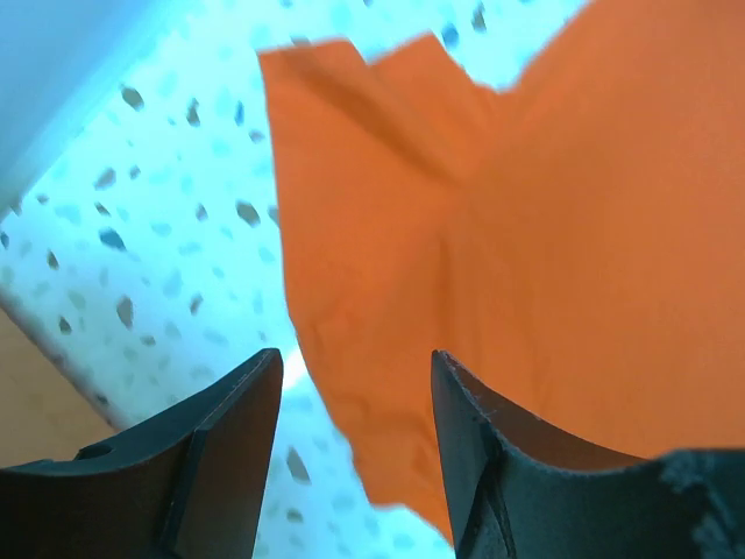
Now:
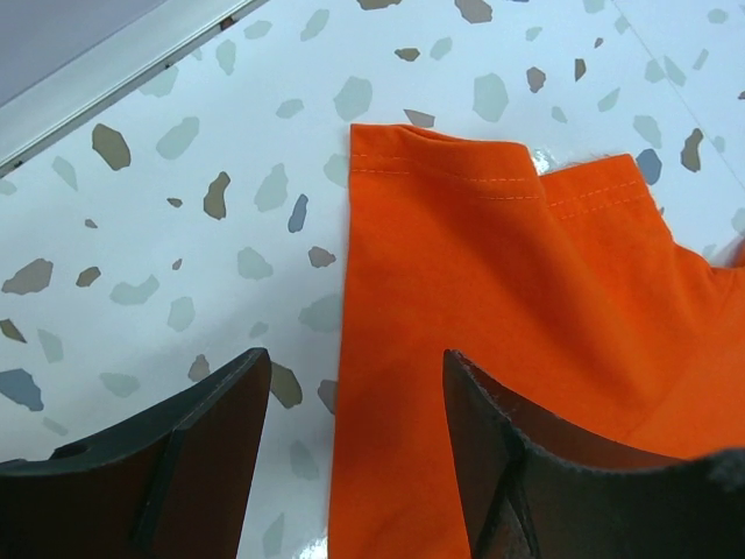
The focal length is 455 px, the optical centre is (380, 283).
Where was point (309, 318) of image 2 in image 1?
[253, 171]
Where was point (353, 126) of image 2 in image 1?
[259, 54]
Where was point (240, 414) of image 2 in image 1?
on the gripper
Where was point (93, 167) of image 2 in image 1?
[123, 108]
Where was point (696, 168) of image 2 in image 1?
[484, 29]
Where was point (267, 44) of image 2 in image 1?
[203, 15]
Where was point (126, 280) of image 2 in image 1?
[152, 168]
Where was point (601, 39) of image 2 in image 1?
out of view
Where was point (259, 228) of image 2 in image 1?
[217, 124]
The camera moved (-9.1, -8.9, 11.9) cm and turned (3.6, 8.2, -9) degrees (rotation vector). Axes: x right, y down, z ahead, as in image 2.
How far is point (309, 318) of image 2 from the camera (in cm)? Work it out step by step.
Same point in image 1: (253, 171)
Lens distortion: small
With the camera's turn undone = (253, 171) rotated by (-3.6, -8.2, 9) degrees = (200, 172)
Disparity in y = 172 − 318 = -146 px
Pixels from centre = 172 − 283 = -111 px
Depth = (focal length × move down − pixels from centre × move ahead) ÷ disparity = (455 × (-8.9) − (-111) × 11.9) ÷ (-146) = (-4049.5 − (-1320.9)) ÷ (-146) = -2728.6 ÷ (-146) = 18.7 cm
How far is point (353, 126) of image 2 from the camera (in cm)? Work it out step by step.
Same point in image 1: (259, 54)
Lens distortion: small
With the camera's turn undone = (259, 54) rotated by (-3.6, -8.2, 9) degrees = (228, 59)
Disparity in x = 228 − 353 = -125 px
Pixels from centre = 228 − 380 = -152 px
Depth = (focal length × move right − pixels from centre × move ahead) ÷ disparity = (455 × (-9.1) − (-152) × 11.9) ÷ (-125) = (-4140.5 − (-1808.8)) ÷ (-125) = -2331.7 ÷ (-125) = 18.7 cm
